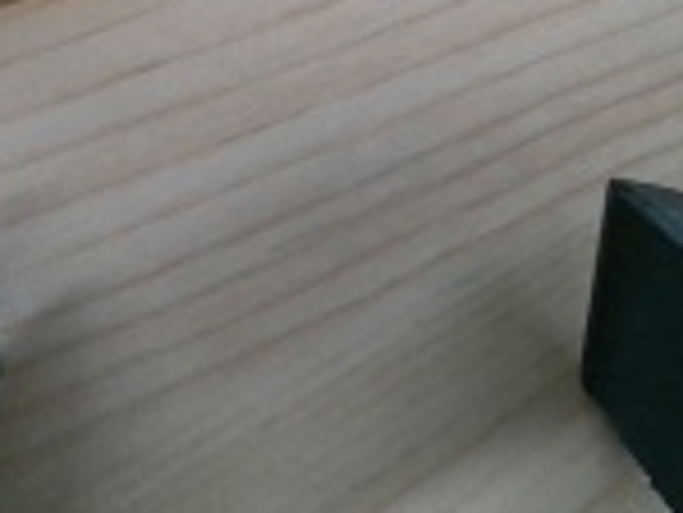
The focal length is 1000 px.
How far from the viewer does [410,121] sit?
0.124 metres

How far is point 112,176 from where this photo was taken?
0.115 metres

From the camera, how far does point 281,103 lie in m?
0.123

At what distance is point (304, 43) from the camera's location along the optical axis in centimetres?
12.8

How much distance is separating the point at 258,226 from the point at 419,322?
0.069ft

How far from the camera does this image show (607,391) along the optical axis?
10.8 centimetres

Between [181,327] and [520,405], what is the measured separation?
3.7 centimetres

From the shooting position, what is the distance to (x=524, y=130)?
0.126 m

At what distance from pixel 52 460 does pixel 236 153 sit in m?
0.042

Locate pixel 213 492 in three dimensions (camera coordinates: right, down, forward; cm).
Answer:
(-1.3, 2.4, 10.0)

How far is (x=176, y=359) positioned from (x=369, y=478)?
2.3cm

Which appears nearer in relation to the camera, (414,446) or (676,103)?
(414,446)

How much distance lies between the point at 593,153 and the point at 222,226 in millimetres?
47

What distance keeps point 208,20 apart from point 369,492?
0.206 feet

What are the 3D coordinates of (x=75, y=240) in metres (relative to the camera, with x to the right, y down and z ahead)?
(-0.030, -0.002, 0.110)

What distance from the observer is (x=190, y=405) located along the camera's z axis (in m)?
0.104

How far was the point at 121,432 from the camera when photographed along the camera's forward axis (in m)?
0.101

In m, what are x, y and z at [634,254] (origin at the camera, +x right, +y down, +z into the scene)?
(0.025, 0.000, 0.090)

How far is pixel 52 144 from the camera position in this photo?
0.115m
